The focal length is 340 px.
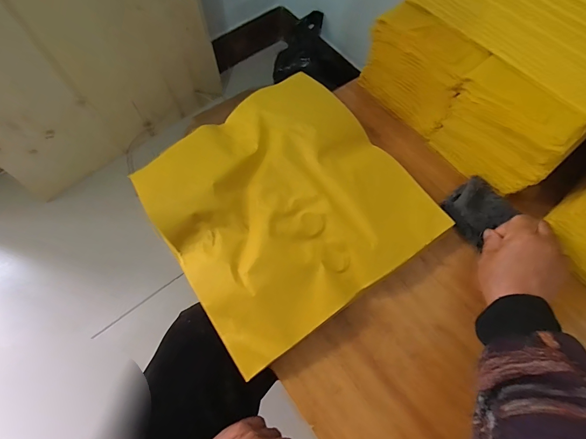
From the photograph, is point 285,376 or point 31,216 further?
point 31,216

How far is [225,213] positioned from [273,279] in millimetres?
98

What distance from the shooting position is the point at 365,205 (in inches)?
15.74

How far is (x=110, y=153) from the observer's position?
3.062ft

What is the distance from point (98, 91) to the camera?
802 mm

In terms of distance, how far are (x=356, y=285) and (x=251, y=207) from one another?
0.149 meters

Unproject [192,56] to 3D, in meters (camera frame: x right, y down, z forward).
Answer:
(-0.275, -0.448, 0.916)

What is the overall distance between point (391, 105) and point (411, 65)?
7.3cm

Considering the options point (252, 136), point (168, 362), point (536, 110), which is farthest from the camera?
point (252, 136)

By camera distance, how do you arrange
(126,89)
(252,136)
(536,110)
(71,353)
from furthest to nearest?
(71,353), (126,89), (252,136), (536,110)

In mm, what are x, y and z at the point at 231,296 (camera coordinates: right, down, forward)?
(-66, 82, 357)

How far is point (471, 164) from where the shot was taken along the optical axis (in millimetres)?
429

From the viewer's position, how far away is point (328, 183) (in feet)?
1.333

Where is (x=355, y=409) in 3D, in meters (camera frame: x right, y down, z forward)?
(0.064, 0.195, 0.344)

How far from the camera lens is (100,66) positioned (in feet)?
2.538

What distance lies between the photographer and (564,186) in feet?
1.413

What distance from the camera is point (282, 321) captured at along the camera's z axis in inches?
13.60

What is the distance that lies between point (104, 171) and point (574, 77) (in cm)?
102.8

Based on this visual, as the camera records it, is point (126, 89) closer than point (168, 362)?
No

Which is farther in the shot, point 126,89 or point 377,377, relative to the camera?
point 126,89

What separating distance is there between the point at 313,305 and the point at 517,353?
18.1 centimetres

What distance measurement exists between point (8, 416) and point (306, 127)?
129.0 centimetres

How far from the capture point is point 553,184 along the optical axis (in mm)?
443
